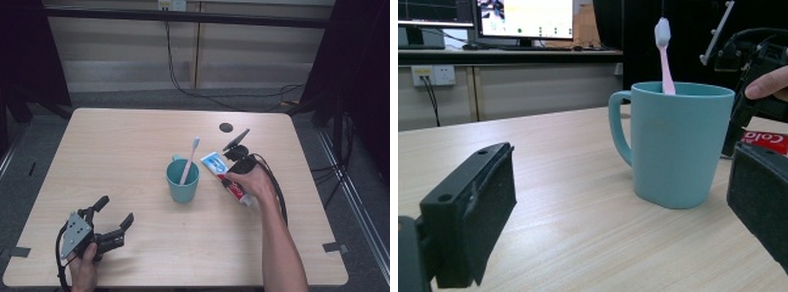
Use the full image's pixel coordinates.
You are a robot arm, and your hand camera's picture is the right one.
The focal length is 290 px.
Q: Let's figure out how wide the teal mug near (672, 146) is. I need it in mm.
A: About 107 millimetres, judging by the image.
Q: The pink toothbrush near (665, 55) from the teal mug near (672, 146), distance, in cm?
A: Straight line: 11.4 centimetres.
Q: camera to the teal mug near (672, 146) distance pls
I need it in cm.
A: Roughly 22.6 centimetres from the viewpoint.
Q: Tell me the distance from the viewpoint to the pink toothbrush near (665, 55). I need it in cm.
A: It's about 29.3 centimetres away.
